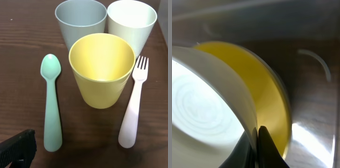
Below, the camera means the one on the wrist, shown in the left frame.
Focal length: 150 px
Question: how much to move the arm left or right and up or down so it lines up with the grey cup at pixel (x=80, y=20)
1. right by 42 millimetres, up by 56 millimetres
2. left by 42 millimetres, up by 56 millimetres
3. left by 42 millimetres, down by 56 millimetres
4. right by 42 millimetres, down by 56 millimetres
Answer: 2

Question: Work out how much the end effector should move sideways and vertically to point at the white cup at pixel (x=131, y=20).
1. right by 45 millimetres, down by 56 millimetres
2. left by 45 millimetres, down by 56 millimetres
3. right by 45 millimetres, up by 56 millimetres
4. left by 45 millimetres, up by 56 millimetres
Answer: 3

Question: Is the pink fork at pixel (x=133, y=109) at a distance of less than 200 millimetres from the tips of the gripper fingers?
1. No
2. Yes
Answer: 2

